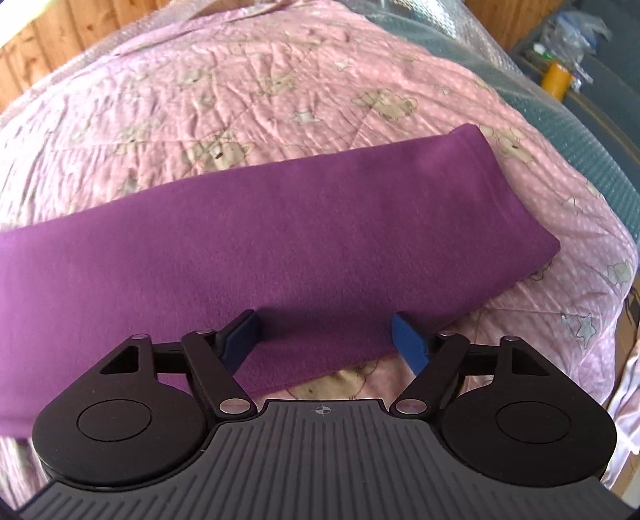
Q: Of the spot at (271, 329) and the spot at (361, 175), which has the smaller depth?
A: the spot at (271, 329)
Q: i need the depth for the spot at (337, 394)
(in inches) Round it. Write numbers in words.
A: six inches
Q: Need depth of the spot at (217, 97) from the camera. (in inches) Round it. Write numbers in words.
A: eleven inches
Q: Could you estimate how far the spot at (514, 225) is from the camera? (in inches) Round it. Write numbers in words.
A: seven inches
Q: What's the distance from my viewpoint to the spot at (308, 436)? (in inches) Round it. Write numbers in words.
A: two inches
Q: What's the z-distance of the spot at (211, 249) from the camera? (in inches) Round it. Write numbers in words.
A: six inches
